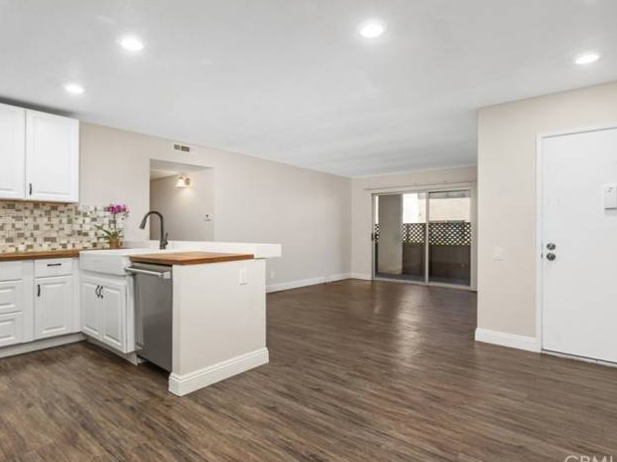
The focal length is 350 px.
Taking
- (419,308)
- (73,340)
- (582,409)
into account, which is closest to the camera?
(582,409)

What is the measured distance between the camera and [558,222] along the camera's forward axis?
11.3ft

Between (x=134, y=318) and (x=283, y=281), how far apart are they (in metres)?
4.01

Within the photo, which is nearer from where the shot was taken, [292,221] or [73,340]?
[73,340]

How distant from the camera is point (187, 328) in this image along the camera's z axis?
2.51 meters

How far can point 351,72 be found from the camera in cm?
294

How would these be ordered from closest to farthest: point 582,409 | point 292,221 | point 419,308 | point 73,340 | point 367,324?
point 582,409 → point 73,340 → point 367,324 → point 419,308 → point 292,221

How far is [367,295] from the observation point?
6.44 metres

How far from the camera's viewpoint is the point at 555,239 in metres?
3.45

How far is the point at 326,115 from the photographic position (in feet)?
13.4

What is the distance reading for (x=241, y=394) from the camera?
8.22 ft

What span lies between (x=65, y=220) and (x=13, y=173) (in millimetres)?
752

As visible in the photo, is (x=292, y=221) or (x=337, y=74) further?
(x=292, y=221)

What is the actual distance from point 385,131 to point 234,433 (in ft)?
13.1

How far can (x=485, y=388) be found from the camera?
2673mm

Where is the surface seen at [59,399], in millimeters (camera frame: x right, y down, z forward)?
(-1724, 1166, 2366)

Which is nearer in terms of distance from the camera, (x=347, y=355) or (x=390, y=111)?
(x=347, y=355)

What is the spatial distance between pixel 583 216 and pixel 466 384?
1.94m

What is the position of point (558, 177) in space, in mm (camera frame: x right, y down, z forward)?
(2364, -508, 3423)

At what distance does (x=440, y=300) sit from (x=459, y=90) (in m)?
3.79

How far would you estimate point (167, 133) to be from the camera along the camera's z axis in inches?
184

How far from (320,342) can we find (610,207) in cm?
292

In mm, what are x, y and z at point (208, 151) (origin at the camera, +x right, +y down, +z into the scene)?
(-1605, -1271, 5517)
